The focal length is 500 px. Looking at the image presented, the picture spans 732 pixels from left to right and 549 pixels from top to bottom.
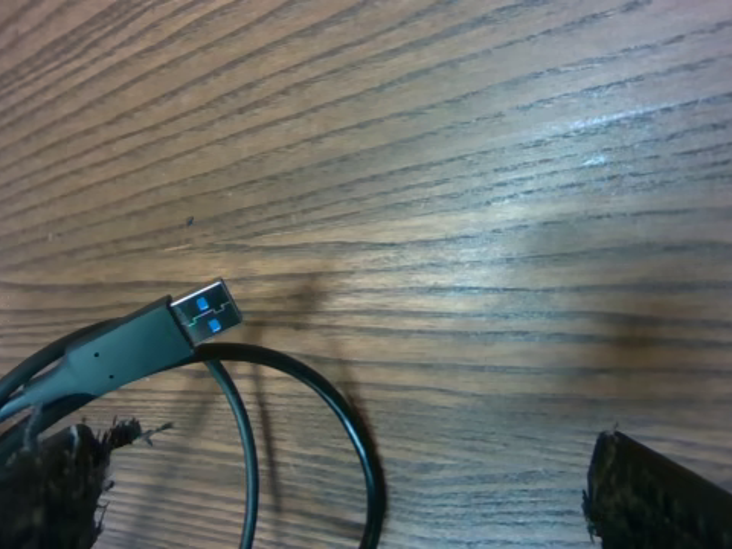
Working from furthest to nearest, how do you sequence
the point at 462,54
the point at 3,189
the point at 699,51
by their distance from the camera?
1. the point at 3,189
2. the point at 462,54
3. the point at 699,51

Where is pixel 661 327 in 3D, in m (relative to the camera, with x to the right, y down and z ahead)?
(0.073, 0.013, 0.123)

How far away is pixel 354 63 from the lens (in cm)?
14.9

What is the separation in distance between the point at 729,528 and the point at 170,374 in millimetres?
169

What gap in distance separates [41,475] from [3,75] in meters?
0.211

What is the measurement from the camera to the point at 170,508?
0.609 ft

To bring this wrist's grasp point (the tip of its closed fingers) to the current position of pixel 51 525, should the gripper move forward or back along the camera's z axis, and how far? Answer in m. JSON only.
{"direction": "back", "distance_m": 0.021}

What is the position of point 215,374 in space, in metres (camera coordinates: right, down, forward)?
(-0.052, 0.034, 0.169)

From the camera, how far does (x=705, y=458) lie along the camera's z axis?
12.1cm

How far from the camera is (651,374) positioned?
0.124m

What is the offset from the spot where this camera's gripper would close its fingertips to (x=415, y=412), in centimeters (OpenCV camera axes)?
(1.7, 0.7, 5.3)

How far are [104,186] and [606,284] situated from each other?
17.9cm

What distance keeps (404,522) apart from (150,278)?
12.3cm

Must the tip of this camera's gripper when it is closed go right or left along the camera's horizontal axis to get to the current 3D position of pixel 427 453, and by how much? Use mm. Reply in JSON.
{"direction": "right", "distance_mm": 20}

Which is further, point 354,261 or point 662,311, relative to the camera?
point 354,261

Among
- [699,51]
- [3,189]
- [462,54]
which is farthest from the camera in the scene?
[3,189]

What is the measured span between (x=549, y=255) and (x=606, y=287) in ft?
0.052

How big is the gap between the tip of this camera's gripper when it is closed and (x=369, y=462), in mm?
61

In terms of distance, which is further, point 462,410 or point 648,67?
point 462,410

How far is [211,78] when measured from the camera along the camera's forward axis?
169 millimetres

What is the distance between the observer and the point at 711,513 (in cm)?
6.5

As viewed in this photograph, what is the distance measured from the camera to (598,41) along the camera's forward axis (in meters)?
0.125

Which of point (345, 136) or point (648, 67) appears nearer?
point (648, 67)

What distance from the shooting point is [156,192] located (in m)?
0.181

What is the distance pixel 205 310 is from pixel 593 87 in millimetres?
111

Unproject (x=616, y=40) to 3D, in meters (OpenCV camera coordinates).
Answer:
(0.062, -0.058, 0.123)

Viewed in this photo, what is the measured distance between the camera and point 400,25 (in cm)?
14.4
